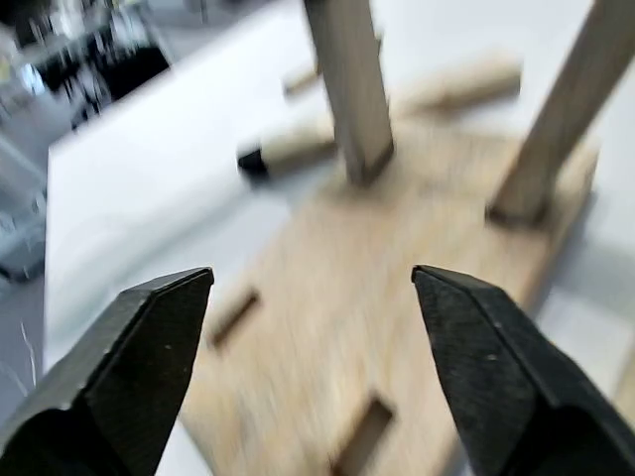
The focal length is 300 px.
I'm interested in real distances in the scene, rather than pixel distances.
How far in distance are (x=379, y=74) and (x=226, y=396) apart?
20.3 centimetres

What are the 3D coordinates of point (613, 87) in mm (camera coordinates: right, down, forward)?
(109, -62, 108)

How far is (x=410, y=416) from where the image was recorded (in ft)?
0.404

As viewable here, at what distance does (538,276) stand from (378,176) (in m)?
0.112

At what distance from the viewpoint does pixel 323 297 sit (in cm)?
17.0

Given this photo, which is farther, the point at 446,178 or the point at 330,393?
the point at 446,178

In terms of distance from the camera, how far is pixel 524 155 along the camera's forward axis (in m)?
0.140

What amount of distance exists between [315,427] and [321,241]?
0.345ft

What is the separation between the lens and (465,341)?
0.227 ft

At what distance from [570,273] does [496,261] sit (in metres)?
0.042

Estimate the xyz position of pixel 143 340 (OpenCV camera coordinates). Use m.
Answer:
(-0.036, 0.018, 0.063)

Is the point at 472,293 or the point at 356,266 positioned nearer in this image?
the point at 472,293

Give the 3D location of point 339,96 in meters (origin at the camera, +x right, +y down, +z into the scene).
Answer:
(0.015, -0.095, 0.179)

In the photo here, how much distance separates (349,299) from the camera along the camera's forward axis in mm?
163

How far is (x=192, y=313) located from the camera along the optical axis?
8.7 cm

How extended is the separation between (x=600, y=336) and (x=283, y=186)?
234 mm

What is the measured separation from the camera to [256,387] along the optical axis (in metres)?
0.150

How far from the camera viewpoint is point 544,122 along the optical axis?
0.127 meters

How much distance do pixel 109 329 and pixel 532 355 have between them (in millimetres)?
82

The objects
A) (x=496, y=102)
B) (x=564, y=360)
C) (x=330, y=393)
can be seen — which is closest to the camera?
(x=564, y=360)

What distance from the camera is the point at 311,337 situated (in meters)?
0.157

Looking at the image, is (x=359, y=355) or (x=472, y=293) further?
(x=359, y=355)

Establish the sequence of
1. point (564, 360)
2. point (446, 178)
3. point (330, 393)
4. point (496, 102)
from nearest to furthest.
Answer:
point (564, 360)
point (330, 393)
point (446, 178)
point (496, 102)
